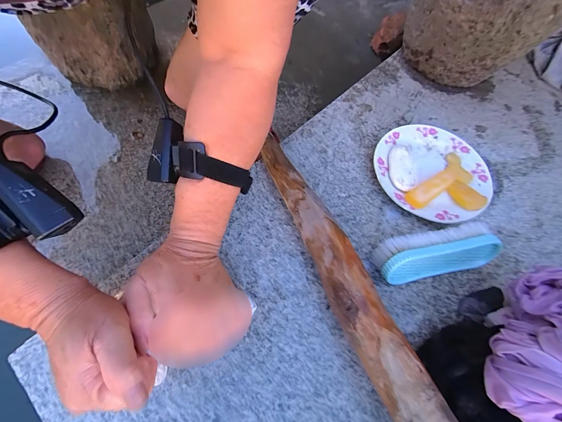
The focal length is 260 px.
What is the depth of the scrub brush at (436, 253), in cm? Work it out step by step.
Edge pixels: (375, 265), (499, 238)
Real size across the line of sight ≈ 16.1 cm
Size in pixels = √((499 − 375)² + (265 − 238)²) = 127 px
Depth = focal length × real size ÷ size in pixels = 260 × 16.1 ÷ 127 = 33.0 cm
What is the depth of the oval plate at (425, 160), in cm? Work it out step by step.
Edge pixels: (375, 174), (490, 174)
Real size across the line of sight ≈ 17.5 cm
Size in pixels = 490 − 375 = 115 px
Depth = focal length × real size ÷ size in pixels = 260 × 17.5 ÷ 115 = 39.6 cm
